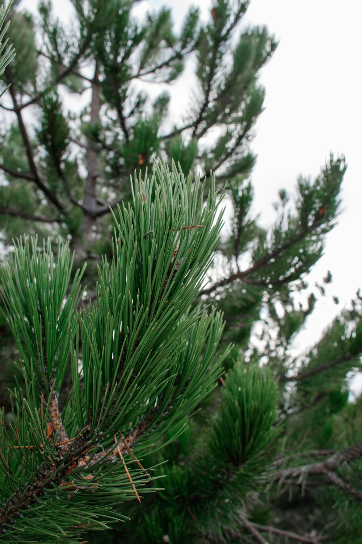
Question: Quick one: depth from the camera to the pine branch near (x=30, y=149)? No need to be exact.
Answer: 1.64 meters

